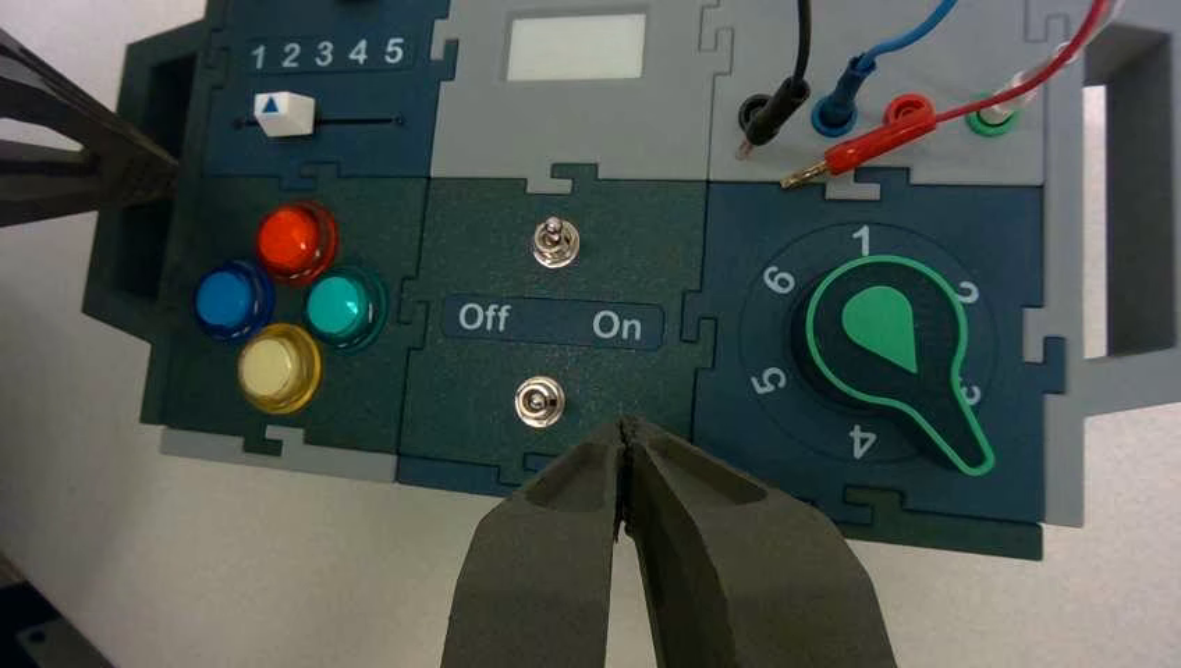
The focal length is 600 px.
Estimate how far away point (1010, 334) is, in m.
0.173
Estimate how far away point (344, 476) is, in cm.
20.7
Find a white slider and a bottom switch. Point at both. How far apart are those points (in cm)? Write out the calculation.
White slider: pixel (290, 112), depth ≈ 21.4 cm
Bottom switch: pixel (538, 404), depth ≈ 19.6 cm
Difference in the image plane ≈ 13.8 cm
Depth difference = 21.4 - 19.6 = 1.8 cm
Distance = √(difference in the image plane² + depth difference²) = √(13.8² + 1.8²) = 13.9 cm
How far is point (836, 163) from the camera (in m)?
0.177
